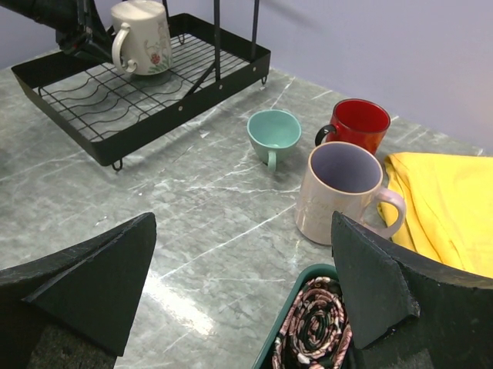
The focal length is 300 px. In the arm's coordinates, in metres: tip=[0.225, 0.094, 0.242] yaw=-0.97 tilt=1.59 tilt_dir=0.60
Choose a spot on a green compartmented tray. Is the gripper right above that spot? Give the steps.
Green compartmented tray: at (296, 287)
Going straight down, the gripper lands at: (243, 343)
Gap right in the picture ≈ 0.051 m
Gap up in the picture ≈ 0.032 m
Picture right, in the arm's axes = (cos(yaw), sin(yaw)) = (cos(-0.97), sin(-0.97)) = (0.565, -0.825)
Picture up, in the arm's axes = (-sin(yaw), cos(yaw)) = (0.825, 0.565)
Move = gap right × picture right + gap up × picture up = 0.051 × (0.565, -0.825) + 0.032 × (0.825, 0.565) = (0.055, -0.024) m
New position = tip + move = (0.225, 0.094) + (0.055, -0.024) = (0.280, 0.070) m
Length of the move = √(0.055² + (-0.024)²) = 0.060 m
Lined up (within 0.02 m)? 0.060 ≥ 0.02, so no
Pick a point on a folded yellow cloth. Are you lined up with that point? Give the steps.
Folded yellow cloth: at (447, 207)
Going straight down, the gripper lands at: (243, 343)
Gap right in the picture ≈ 0.284 m
Gap up in the picture ≈ 0.172 m
Picture right, in the arm's axes = (cos(yaw), sin(yaw)) = (cos(-0.97), sin(-0.97)) = (0.565, -0.825)
Picture up, in the arm's axes = (-sin(yaw), cos(yaw)) = (0.825, 0.565)
Move = gap right × picture right + gap up × picture up = 0.284 × (0.565, -0.825) + 0.172 × (0.825, 0.565) = (0.302, -0.137) m
New position = tip + move = (0.225, 0.094) + (0.302, -0.137) = (0.527, -0.043) m
Length of the move = √(0.302² + (-0.137)²) = 0.332 m
Lined up (within 0.02 m)? 0.332 ≥ 0.02, so no
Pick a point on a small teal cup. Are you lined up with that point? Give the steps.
Small teal cup: at (273, 132)
Going straight down, the gripper lands at: (243, 343)
Gap right in the picture ≈ 0.042 m
Gap up in the picture ≈ 0.325 m
Picture right, in the arm's axes = (cos(yaw), sin(yaw)) = (cos(-0.97), sin(-0.97)) = (0.565, -0.825)
Picture up, in the arm's axes = (-sin(yaw), cos(yaw)) = (0.825, 0.565)
Move = gap right × picture right + gap up × picture up = 0.042 × (0.565, -0.825) + 0.325 × (0.825, 0.565) = (0.292, 0.149) m
New position = tip + move = (0.225, 0.094) + (0.292, 0.149) = (0.517, 0.243) m
Length of the move = √(0.292² + 0.149²) = 0.328 m
Lined up (within 0.02 m)? 0.328 ≥ 0.02, so no
